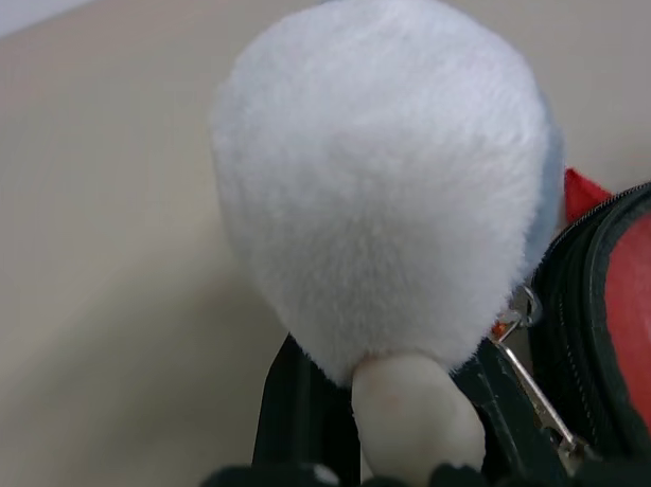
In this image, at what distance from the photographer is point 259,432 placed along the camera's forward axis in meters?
0.061

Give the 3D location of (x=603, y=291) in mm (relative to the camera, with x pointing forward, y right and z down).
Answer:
(112, 76, 13)

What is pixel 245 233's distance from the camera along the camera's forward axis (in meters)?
0.061

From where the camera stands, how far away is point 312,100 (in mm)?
62

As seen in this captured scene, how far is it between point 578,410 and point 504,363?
0.144 ft

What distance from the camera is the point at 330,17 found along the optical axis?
0.069 metres

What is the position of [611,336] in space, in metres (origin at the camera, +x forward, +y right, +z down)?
(0.103, 0.072, 0.023)

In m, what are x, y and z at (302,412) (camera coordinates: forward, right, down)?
(0.063, -0.003, 0.026)

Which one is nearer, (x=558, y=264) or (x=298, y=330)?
(x=298, y=330)

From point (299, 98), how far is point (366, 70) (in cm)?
1.1

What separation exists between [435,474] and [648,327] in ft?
0.321

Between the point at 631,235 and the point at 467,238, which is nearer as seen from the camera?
the point at 467,238

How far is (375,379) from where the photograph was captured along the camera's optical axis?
0.058 metres

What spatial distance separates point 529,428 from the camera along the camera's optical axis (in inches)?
2.35

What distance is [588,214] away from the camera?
141 mm

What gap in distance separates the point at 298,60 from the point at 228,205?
2.5 cm

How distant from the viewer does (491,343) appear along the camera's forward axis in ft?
0.238

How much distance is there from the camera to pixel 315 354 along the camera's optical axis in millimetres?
62

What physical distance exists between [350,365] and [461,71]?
0.046m

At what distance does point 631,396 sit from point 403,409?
0.083 m

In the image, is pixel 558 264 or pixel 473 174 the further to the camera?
pixel 558 264
